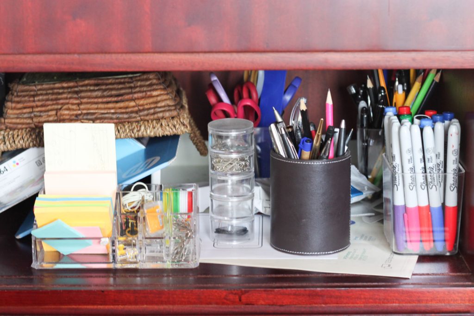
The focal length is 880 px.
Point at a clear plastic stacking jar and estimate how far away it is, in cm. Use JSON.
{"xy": [231, 180], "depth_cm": 94.9}
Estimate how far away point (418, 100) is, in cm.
102.8
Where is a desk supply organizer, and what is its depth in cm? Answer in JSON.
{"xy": [132, 233], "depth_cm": 91.4}
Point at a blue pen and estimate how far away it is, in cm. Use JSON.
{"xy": [433, 184], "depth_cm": 90.7}
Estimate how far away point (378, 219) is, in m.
1.007
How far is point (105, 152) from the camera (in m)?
0.930
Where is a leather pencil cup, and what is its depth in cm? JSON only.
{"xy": [310, 205], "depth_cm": 90.0}
